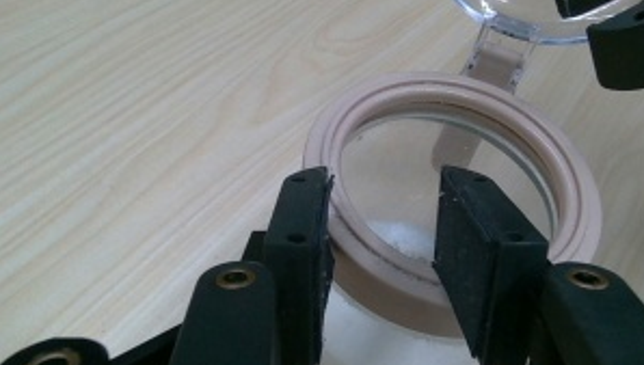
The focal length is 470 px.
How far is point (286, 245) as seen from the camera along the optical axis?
0.253 feet

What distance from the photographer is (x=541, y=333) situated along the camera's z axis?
0.237ft

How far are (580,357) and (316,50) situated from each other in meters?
0.262

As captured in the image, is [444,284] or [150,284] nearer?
[444,284]

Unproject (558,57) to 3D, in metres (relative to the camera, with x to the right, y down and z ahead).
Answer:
(0.162, -0.086, 0.315)

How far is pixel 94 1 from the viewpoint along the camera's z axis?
308 millimetres

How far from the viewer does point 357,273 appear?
0.324ft

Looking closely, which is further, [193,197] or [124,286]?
[193,197]

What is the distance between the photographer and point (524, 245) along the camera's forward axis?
2.93 inches

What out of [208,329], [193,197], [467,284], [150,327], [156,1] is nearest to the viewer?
[208,329]

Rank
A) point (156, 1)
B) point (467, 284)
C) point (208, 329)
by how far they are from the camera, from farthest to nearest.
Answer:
point (156, 1), point (467, 284), point (208, 329)

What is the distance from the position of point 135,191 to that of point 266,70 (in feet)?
0.348

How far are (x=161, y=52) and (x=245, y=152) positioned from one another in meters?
0.092

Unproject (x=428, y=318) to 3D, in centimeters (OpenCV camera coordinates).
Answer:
(2.3, 2.9, 9.8)

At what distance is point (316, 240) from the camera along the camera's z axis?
0.082 meters

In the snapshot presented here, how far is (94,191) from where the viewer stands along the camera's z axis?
21.9cm

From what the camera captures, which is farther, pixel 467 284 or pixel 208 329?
pixel 467 284

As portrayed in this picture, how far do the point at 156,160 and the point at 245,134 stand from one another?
45mm

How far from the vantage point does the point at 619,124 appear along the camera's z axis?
0.278 meters

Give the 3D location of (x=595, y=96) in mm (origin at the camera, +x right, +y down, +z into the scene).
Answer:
(176, -56, 293)

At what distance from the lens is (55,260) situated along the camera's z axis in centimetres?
19.7

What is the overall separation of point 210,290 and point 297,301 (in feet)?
0.051

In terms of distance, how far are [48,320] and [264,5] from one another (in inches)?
9.08
